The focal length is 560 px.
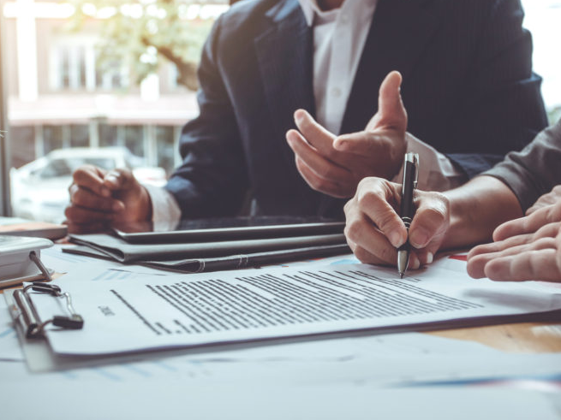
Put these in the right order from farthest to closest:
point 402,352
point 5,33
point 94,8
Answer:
1. point 94,8
2. point 5,33
3. point 402,352

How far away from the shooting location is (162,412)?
0.32 m

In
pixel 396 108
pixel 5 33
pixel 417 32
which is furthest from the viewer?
pixel 5 33

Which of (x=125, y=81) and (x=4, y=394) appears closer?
(x=4, y=394)

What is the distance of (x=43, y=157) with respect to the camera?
105 inches

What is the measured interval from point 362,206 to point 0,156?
183cm

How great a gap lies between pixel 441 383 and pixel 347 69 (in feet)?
4.18

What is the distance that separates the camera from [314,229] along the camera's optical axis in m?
0.98

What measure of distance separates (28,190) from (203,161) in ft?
4.15

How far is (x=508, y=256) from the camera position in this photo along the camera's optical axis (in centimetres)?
61

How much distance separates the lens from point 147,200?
1.37m

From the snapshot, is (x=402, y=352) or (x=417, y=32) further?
(x=417, y=32)

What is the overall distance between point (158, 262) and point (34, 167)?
214 centimetres

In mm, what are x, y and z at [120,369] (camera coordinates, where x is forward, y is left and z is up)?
(402, 116, -116)

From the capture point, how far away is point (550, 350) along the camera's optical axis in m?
0.45

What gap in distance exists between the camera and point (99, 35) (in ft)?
9.31

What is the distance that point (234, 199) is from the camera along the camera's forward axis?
1754 mm

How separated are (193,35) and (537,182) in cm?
202

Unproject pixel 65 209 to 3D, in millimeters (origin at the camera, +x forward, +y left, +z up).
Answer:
(1203, 464, 2)

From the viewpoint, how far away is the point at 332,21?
1623 mm

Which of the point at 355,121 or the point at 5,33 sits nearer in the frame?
the point at 355,121

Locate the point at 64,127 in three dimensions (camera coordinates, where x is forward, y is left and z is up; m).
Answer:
(2.91, 1.12, 0.43)

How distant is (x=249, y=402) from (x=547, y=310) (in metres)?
0.36
